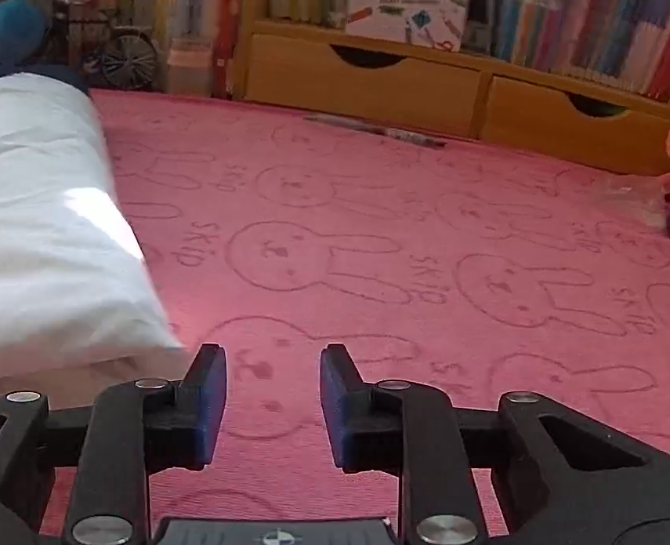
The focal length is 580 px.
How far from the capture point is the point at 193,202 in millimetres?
374

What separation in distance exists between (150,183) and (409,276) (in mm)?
188

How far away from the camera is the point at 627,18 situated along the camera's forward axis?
1.756ft

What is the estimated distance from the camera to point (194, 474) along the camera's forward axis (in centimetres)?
19.3

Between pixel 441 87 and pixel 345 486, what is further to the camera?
pixel 441 87

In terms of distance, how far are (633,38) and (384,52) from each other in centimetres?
28.3

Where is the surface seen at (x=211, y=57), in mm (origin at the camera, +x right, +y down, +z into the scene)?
(-123, -216, 559)

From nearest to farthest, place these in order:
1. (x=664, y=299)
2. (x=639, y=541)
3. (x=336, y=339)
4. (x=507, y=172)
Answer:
(x=639, y=541), (x=336, y=339), (x=664, y=299), (x=507, y=172)

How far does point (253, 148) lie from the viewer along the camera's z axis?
1.553 ft

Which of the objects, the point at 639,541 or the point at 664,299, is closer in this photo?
the point at 639,541

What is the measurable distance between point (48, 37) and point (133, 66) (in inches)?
4.24

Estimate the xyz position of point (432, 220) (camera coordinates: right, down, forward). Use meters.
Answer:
(0.068, -0.035, 0.404)

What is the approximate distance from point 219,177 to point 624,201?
0.357 m

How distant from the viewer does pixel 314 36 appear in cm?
53.9

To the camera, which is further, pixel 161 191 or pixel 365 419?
pixel 161 191

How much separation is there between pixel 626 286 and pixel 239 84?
40.8 cm

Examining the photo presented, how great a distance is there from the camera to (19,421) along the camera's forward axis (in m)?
0.077

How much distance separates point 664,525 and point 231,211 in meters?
0.338

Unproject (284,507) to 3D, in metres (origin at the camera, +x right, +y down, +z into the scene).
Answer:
(-0.016, 0.080, 0.188)

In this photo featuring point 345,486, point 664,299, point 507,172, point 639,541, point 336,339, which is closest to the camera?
point 639,541

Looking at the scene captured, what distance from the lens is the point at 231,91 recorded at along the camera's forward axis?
57.1cm

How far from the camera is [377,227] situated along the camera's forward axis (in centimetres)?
38.4

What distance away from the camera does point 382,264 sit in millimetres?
343
